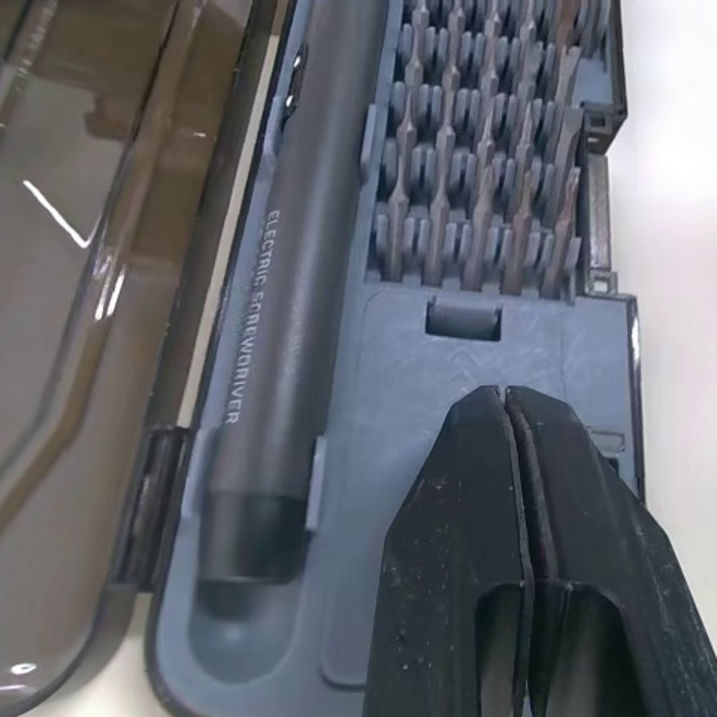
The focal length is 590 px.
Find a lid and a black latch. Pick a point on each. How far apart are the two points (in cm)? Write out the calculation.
Lid: pixel (100, 141), depth ≈ 14.0 cm
Black latch: pixel (154, 486), depth ≈ 10.8 cm
Gap across the image ≈ 8.2 cm
Depth gap = 14.0 - 10.8 = 3.2 cm
Total distance = √(gap across the image² + depth gap²) = √(8.2² + 3.2²) = 8.8 cm
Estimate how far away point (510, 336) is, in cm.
11.8
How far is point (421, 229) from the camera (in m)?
0.120
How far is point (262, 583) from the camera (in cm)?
9.2
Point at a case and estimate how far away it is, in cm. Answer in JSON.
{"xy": [114, 168], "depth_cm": 13.7}
